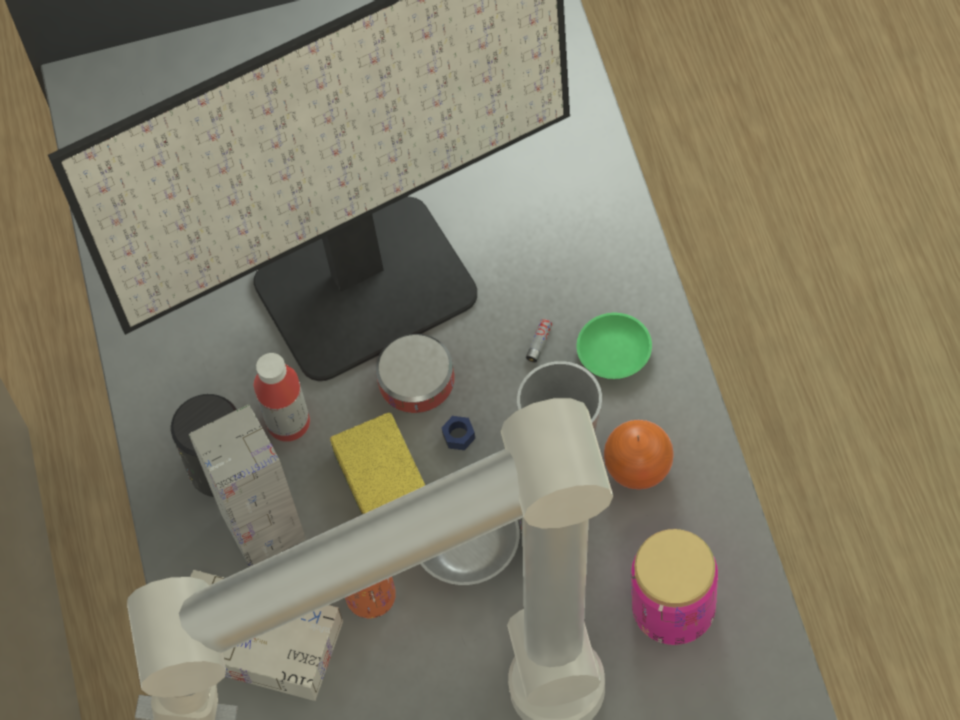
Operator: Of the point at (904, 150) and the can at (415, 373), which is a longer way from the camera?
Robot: the point at (904, 150)
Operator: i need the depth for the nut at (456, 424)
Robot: approx. 2.44 metres
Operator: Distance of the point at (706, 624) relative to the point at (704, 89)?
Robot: approx. 1.60 metres
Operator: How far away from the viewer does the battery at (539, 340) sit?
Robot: approx. 2.48 metres
